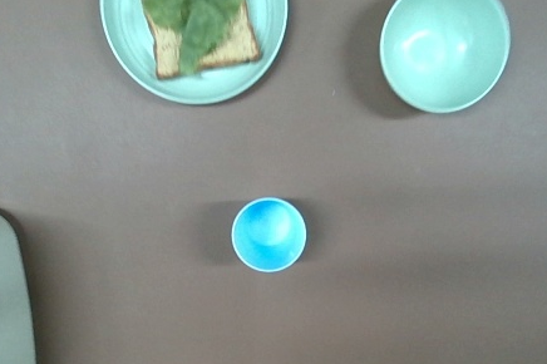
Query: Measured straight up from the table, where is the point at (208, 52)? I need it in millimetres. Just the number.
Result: 29
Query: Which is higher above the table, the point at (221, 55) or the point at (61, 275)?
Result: point at (221, 55)
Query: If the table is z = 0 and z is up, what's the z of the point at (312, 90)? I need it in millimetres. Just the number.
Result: 0
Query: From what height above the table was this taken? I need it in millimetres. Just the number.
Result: 575
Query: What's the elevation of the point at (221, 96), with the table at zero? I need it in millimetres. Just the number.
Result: 20
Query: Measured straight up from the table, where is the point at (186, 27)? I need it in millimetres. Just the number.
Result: 40
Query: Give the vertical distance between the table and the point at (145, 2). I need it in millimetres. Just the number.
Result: 28
